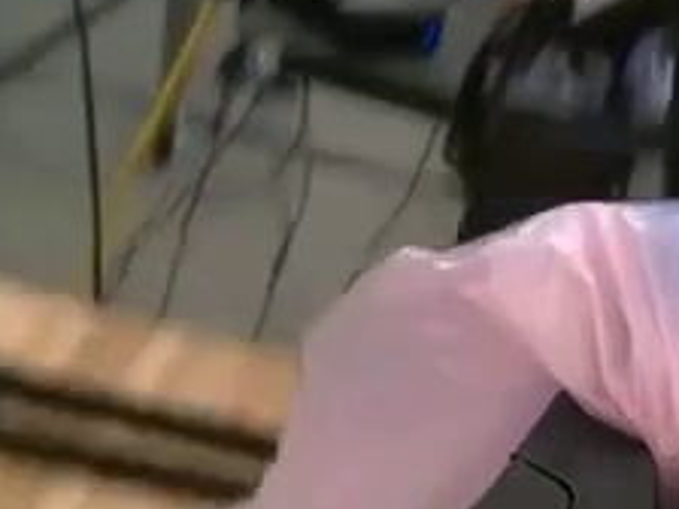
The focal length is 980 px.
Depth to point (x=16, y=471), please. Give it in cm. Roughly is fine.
About 81 cm
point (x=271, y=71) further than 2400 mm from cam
No
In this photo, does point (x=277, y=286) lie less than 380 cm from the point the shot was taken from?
Yes
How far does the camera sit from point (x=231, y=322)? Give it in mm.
About 2240 mm
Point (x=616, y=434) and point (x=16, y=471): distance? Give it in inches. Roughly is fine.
About 31 in
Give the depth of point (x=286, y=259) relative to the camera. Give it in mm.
About 2475 mm
